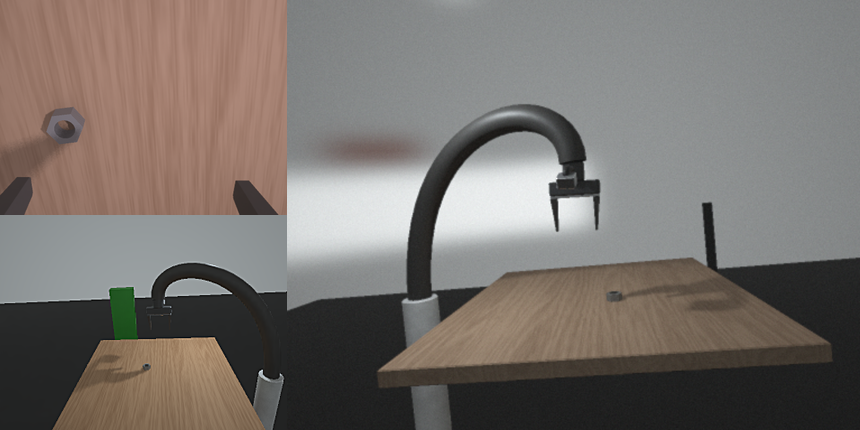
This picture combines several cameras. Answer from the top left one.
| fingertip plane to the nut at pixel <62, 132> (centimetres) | 16.6 |
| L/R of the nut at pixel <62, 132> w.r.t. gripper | left |
